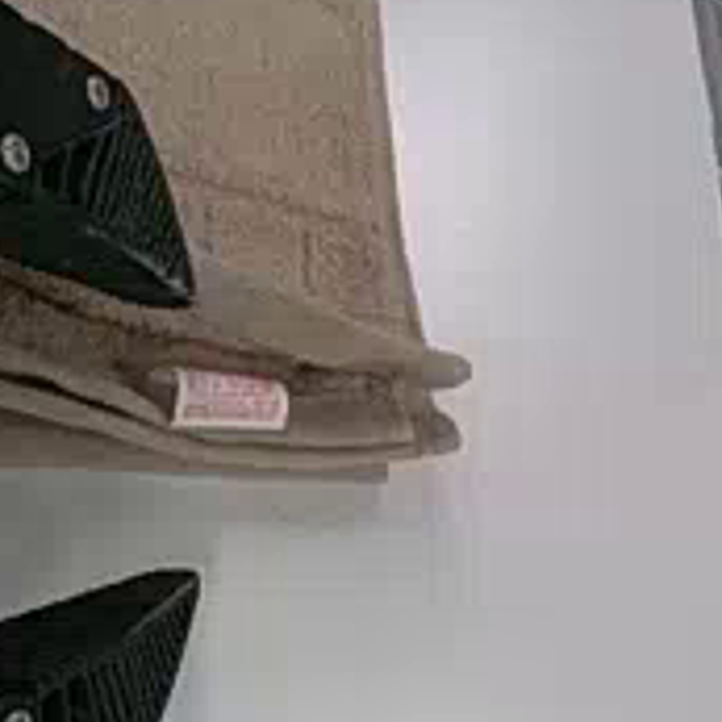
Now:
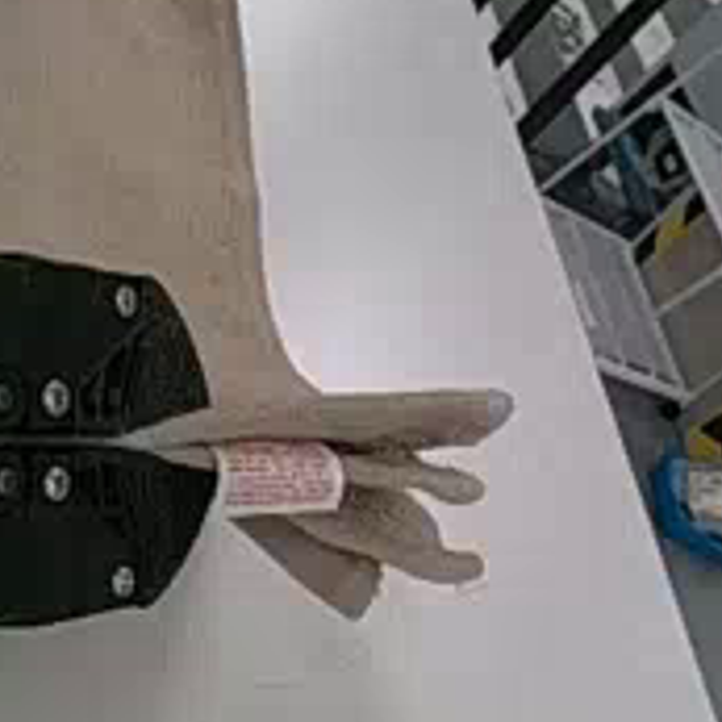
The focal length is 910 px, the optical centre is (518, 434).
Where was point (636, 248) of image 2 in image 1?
out of view
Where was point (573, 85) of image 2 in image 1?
out of view
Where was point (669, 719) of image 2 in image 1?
out of view
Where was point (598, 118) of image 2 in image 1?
out of view
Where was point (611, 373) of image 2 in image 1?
out of view
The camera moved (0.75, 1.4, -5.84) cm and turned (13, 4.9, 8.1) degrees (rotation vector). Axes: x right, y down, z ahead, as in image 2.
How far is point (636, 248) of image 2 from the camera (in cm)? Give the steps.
In image 1: out of view, so can't triangulate
Estimated depth ≈ 260.5 cm
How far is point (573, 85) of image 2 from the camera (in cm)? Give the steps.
In image 1: out of view, so can't triangulate
Estimated depth ≈ 221.6 cm
